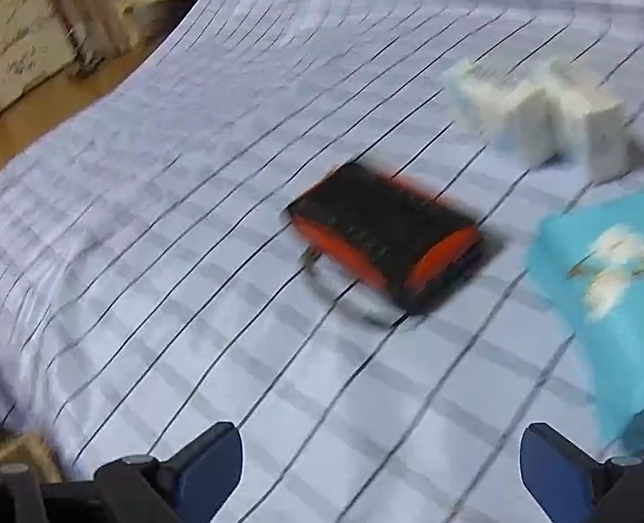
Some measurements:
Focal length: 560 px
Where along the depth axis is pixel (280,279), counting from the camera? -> 347mm
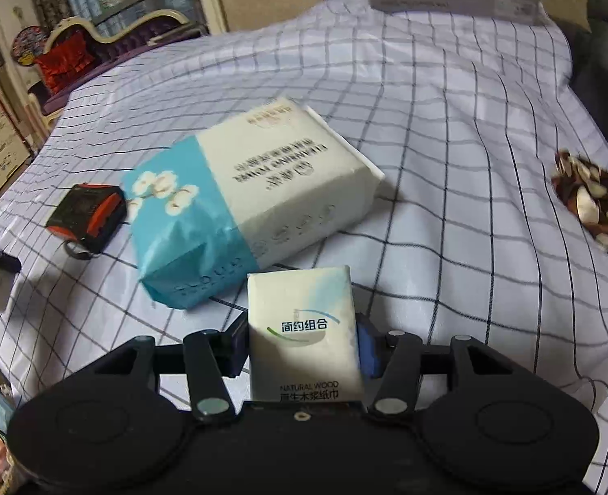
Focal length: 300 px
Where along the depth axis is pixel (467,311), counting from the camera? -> 161mm
